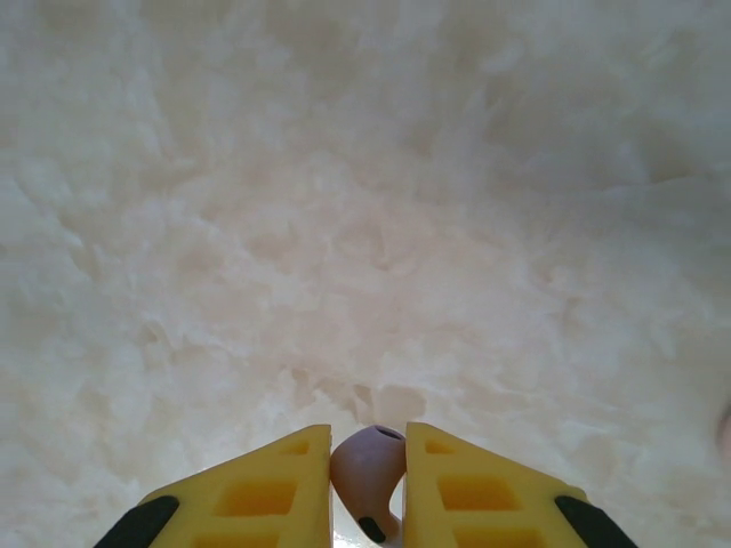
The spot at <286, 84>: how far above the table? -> Approximately 0 millimetres.
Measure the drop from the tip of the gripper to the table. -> Approximately 152 millimetres.
